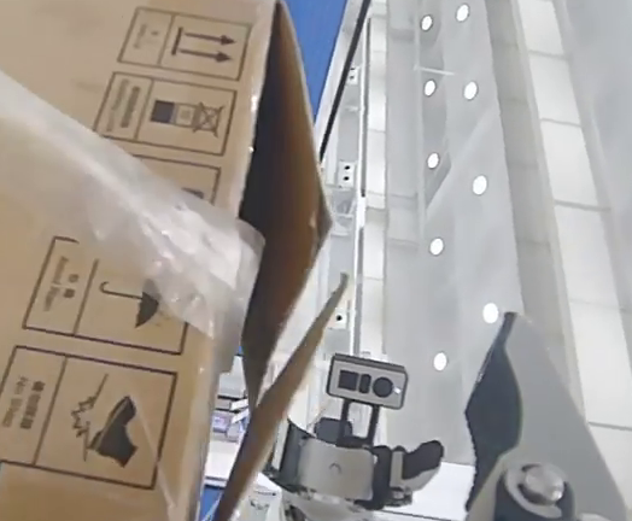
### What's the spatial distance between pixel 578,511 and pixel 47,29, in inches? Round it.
9 inches

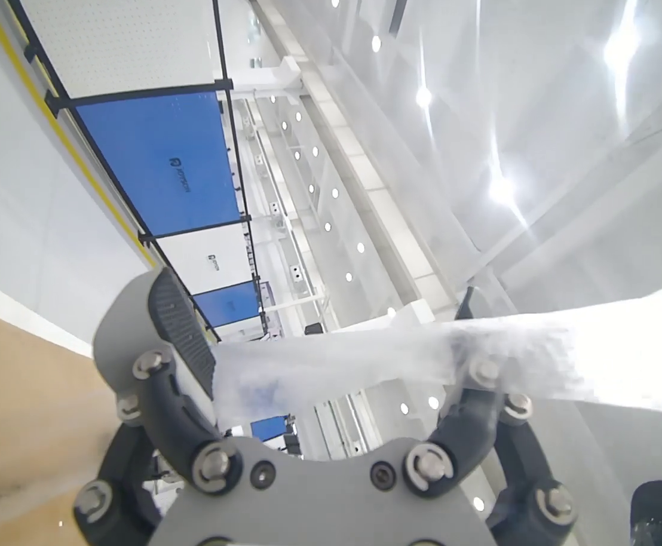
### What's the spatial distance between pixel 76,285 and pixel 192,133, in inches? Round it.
54 inches

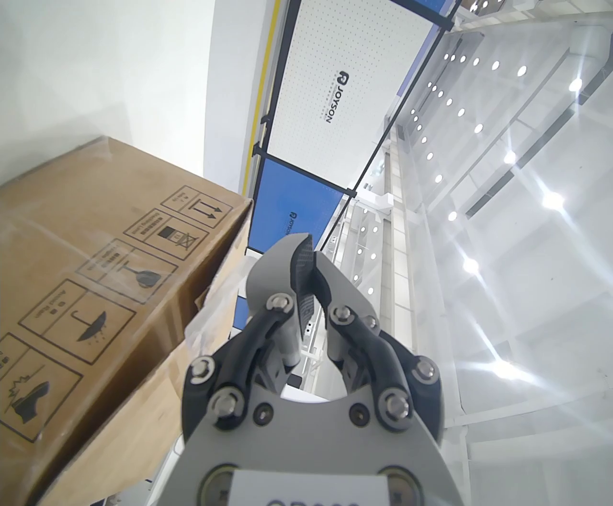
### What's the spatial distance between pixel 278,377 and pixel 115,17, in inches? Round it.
12 inches

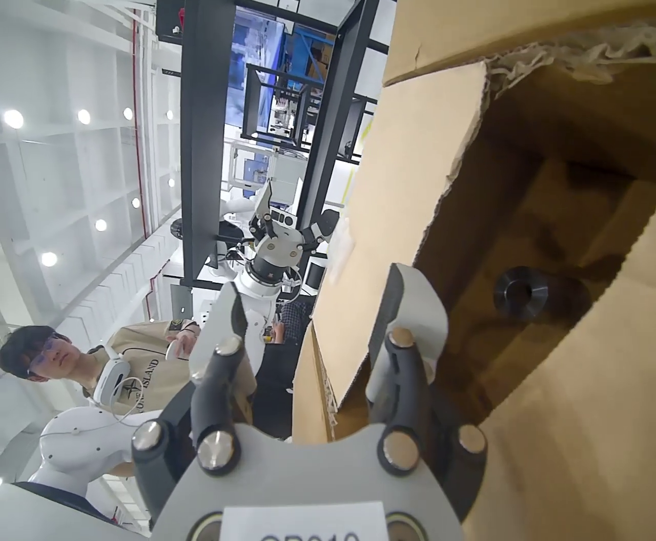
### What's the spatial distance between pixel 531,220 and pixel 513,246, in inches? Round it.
1 inch

